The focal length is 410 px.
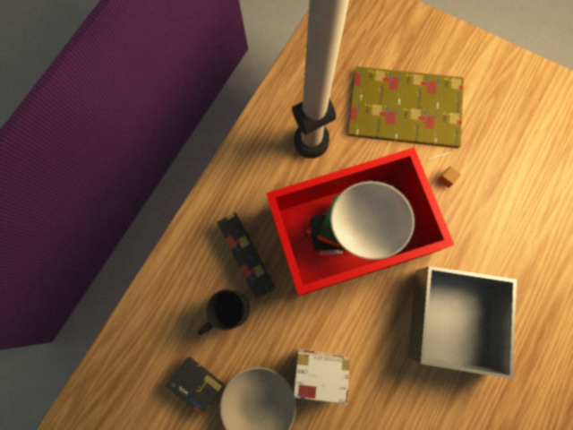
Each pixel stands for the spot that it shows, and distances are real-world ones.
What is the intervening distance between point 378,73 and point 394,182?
261 mm

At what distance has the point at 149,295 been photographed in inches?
33.67

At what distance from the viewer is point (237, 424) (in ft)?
2.566

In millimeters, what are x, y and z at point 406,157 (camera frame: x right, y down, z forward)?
(230, -111, 783)

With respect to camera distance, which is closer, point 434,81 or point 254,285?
point 254,285

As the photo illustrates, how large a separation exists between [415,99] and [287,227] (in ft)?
1.352

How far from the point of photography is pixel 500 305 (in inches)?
31.21

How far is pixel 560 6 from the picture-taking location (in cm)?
167.4

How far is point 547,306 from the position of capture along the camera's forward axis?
0.829 metres

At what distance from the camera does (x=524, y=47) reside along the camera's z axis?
163.8cm

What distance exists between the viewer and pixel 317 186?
790mm

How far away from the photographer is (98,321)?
144.6 centimetres

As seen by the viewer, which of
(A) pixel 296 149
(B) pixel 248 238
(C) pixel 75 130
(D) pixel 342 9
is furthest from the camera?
(C) pixel 75 130

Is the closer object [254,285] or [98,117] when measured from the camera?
[254,285]

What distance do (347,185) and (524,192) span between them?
0.388 meters

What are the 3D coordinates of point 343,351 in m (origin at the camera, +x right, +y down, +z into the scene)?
(0.115, 0.276, 0.820)

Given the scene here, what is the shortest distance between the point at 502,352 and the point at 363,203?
37.8 centimetres
